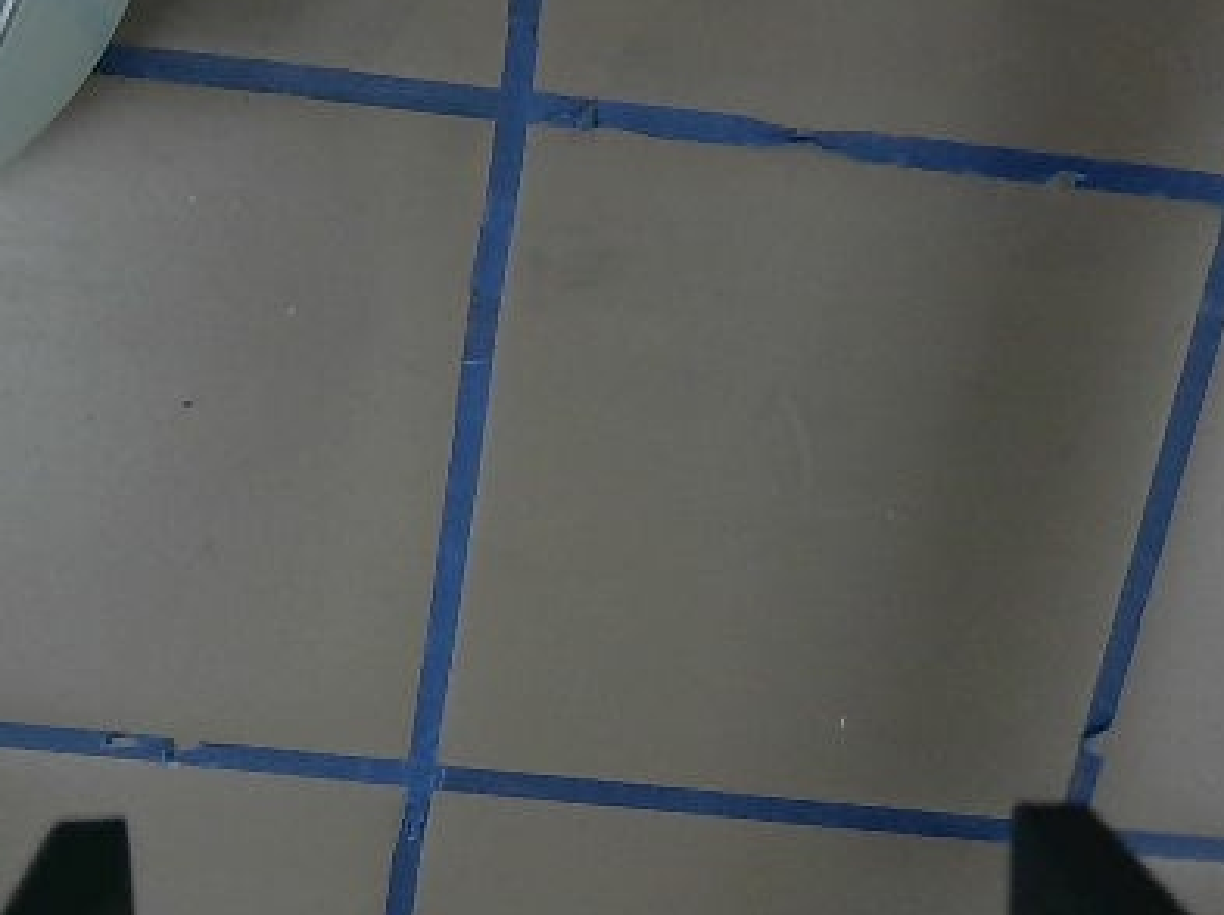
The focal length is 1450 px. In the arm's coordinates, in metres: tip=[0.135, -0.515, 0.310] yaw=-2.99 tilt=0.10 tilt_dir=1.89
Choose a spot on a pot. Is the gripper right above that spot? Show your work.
Pot: at (57, 10)
Going straight down, the gripper lands at: (475, 298)
Gap right in the picture ≈ -0.102 m
Gap up in the picture ≈ 0.093 m
Picture right, in the arm's axes = (cos(yaw), sin(yaw)) = (cos(-2.99), sin(-2.99)) = (-0.989, -0.151)
Picture up, in the arm's axes = (-sin(yaw), cos(yaw)) = (0.151, -0.989)
Move = gap right × picture right + gap up × picture up = -0.102 × (-0.989, -0.151) + 0.093 × (0.151, -0.989) = (0.115, -0.077) m
Goal = tip + move = (0.135, -0.515) + (0.115, -0.077) = (0.250, -0.592) m
Length of the move = √(0.115² + (-0.077)²) = 0.138 m
Lined up (within 0.02 m)? 0.138 ≥ 0.02, so no
